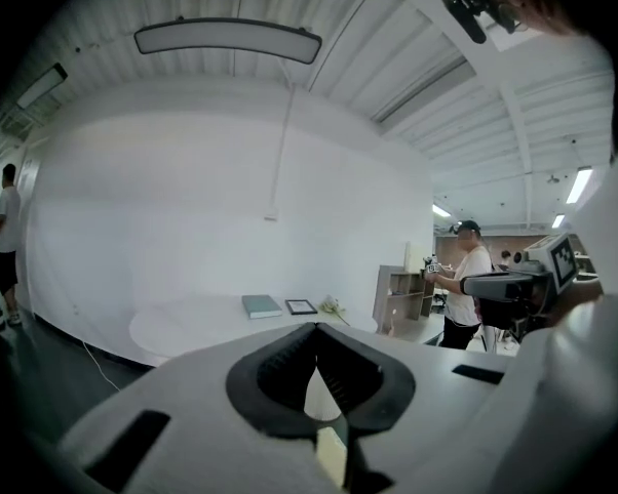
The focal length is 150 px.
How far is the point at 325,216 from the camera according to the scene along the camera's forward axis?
1.185m

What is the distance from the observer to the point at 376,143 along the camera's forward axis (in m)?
1.391

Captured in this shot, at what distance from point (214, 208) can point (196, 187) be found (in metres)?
0.199

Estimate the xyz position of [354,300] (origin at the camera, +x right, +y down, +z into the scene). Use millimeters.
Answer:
(402, 479, 1293)

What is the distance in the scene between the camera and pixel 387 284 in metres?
1.331

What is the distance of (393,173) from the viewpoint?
4.825 ft

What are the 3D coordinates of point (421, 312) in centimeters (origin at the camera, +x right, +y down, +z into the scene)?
(142.5, 83.6, 161.3)

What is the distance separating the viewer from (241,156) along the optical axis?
963mm

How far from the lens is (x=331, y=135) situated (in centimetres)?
120.1

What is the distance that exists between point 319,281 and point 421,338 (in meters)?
1.136

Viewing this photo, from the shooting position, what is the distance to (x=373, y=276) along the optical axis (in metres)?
1.364

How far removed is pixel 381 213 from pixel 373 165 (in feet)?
1.633

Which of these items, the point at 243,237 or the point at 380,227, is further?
the point at 380,227

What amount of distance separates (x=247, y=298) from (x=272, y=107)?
1486mm

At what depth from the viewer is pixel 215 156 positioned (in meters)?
0.900

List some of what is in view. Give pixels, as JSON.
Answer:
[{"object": "table", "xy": [192, 325]}]
